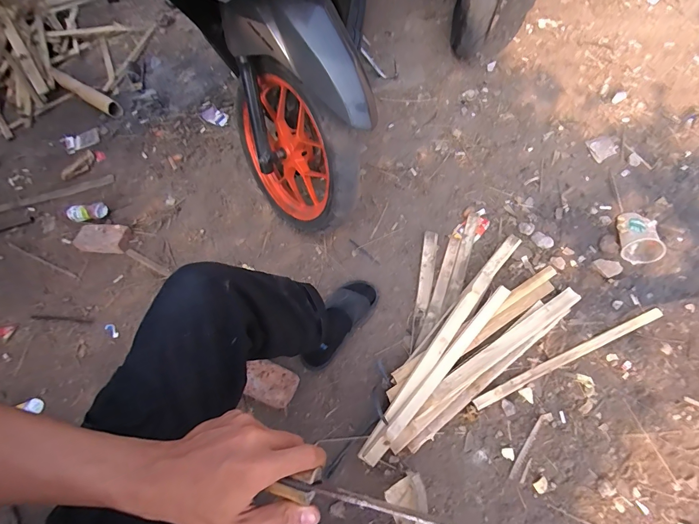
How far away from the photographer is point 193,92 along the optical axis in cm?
150.4

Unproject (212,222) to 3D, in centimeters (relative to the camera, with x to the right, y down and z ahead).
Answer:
(-44.8, -13.0, 117.2)

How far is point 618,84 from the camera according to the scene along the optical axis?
137.2 centimetres

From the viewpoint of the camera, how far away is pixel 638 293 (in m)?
0.939

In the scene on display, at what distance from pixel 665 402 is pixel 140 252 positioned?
1457mm

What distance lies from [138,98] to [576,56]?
1860 mm

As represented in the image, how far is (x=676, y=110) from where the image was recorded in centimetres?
127.5

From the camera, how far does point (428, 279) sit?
39.25 inches

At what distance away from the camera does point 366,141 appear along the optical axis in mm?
1330

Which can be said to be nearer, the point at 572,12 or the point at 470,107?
the point at 470,107

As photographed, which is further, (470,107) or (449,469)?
(470,107)

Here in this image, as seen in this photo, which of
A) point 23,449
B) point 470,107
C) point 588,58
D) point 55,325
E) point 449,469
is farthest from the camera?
point 588,58

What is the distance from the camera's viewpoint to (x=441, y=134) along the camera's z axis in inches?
50.74

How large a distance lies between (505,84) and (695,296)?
99.4cm

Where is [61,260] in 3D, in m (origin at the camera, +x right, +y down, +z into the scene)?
(-0.944, -0.005, 1.176)

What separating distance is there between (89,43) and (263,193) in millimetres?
1343

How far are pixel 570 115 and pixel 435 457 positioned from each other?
125.8cm

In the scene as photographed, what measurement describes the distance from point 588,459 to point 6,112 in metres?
2.479

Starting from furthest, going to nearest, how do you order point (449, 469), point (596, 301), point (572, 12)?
point (572, 12)
point (596, 301)
point (449, 469)

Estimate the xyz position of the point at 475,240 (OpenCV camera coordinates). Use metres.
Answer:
(0.368, -0.063, 1.044)

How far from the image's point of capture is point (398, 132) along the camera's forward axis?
1.329 meters

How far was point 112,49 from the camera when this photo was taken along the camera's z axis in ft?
5.727

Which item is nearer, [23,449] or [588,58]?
[23,449]
